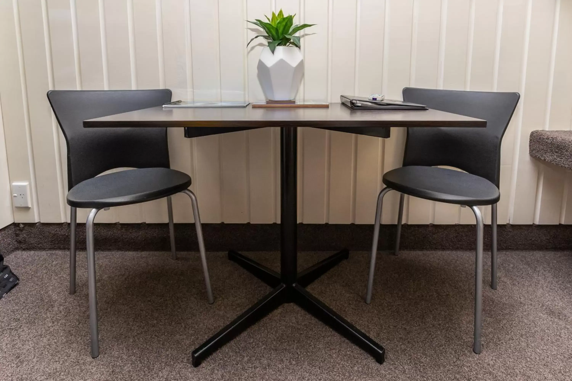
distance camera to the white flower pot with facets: 1.52 m
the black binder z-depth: 1.37 m
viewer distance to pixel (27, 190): 1.88 m
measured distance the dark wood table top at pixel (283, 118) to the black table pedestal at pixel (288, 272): 0.55 m
